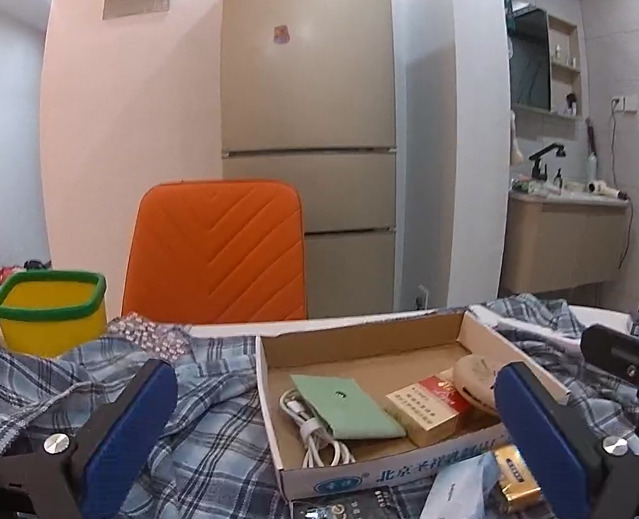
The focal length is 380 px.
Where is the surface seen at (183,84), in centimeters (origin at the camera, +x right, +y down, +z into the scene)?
(-56.9, -72.4, 137.9)

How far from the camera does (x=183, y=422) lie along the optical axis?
0.269 metres

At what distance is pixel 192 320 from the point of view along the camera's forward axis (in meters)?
0.687

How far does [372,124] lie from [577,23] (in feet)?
5.868

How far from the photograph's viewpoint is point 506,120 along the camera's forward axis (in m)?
1.196

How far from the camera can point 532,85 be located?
1558 mm

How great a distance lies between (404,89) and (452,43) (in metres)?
0.433

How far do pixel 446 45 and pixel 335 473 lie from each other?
4.571 feet

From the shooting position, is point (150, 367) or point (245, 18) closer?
point (150, 367)

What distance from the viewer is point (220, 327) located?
1.616ft

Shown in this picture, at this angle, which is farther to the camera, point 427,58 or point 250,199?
point 427,58

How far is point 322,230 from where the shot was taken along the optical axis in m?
1.117

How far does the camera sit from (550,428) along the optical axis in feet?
0.236

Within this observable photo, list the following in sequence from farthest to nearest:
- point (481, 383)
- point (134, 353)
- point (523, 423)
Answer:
1. point (134, 353)
2. point (481, 383)
3. point (523, 423)

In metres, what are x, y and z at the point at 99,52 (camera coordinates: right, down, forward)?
(-0.971, -0.894, 1.263)

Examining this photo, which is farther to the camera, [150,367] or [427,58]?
[427,58]

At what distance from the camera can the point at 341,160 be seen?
107.2 centimetres

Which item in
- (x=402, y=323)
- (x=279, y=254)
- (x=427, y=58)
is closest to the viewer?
(x=402, y=323)

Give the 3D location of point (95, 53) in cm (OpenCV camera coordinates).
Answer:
(-99.4, -89.4, 126.0)

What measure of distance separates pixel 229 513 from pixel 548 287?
1608 millimetres

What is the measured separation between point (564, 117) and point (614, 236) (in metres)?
0.719

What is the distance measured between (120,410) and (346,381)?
28.6 centimetres

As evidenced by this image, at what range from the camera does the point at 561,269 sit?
1.404 meters
